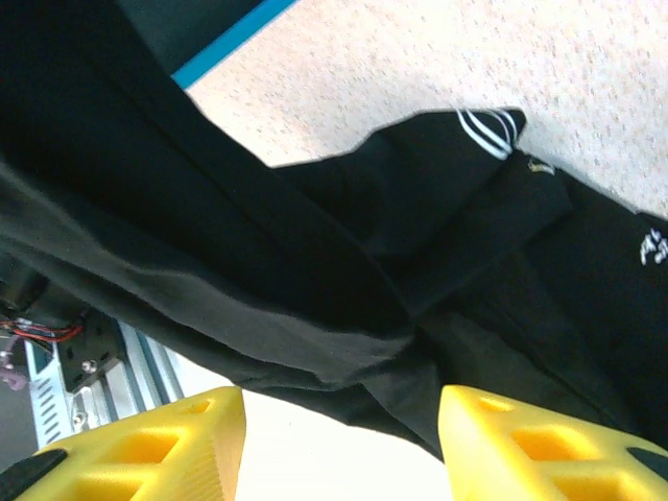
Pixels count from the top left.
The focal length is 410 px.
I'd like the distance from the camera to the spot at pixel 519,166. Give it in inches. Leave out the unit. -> 10.6
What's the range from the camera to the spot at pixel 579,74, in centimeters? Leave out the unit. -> 38.3
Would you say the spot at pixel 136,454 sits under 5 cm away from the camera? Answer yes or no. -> no
